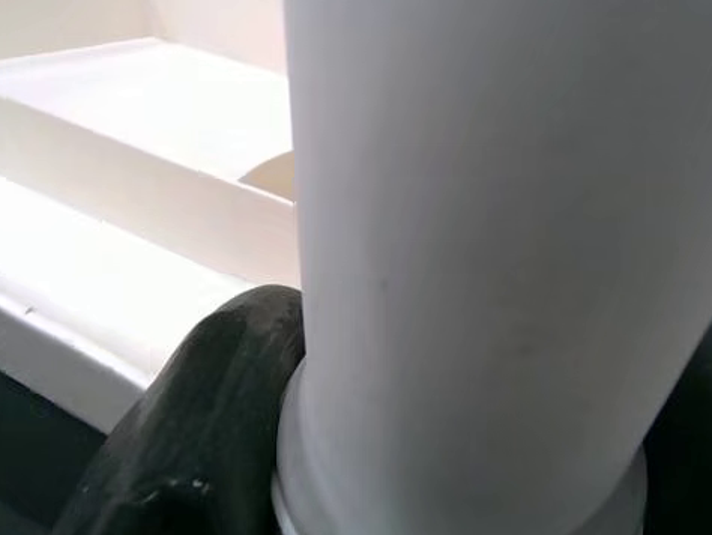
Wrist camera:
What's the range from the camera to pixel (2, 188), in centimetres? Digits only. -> 18.2
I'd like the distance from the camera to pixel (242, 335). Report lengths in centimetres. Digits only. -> 7.0
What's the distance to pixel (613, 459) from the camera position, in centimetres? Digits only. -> 5.7
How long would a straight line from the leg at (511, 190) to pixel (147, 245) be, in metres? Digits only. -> 0.137
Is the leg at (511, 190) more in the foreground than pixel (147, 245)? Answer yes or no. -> Yes.
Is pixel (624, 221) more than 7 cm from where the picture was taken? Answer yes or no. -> No.
